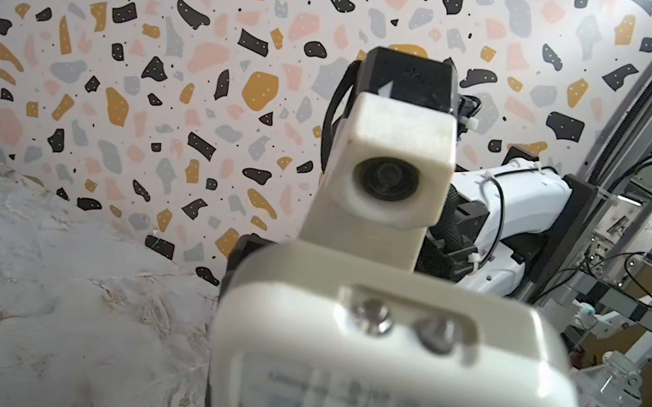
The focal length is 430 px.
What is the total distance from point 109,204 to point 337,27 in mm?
493

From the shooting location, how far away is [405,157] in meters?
0.125

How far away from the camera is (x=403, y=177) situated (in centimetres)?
13.6

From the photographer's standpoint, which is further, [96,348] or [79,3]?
[79,3]

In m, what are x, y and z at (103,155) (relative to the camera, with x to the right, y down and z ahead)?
(-0.396, -0.080, 0.739)

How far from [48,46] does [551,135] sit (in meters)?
0.849

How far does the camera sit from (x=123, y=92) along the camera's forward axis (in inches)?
28.23

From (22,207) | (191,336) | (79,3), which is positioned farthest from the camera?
(79,3)

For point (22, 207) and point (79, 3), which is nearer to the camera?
point (22, 207)

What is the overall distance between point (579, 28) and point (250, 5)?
0.517 metres

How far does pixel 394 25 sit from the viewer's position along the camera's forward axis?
2.282 ft

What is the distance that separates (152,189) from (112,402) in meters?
0.403

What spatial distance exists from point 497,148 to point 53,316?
0.679 metres

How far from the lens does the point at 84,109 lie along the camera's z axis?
72.3 cm

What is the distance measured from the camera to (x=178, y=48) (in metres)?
0.702

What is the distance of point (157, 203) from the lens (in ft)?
2.473

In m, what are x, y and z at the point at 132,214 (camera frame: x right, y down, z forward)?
(-0.353, 0.020, 0.759)

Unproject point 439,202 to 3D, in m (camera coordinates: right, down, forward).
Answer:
(0.035, 0.000, 0.138)

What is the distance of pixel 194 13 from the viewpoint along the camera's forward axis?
0.691 metres

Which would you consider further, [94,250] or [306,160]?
[306,160]

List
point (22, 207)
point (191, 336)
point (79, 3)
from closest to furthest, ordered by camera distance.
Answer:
point (191, 336), point (22, 207), point (79, 3)

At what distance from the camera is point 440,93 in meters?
0.131

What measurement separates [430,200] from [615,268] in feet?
2.407
